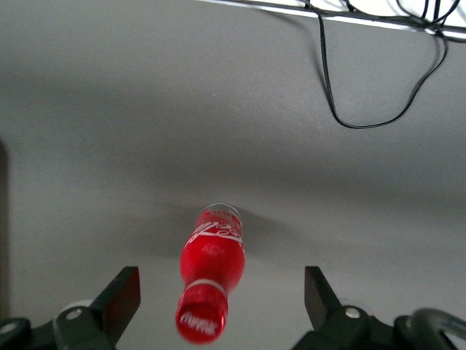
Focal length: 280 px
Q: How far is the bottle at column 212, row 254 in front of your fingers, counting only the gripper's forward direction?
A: Roughly 4.3 cm.
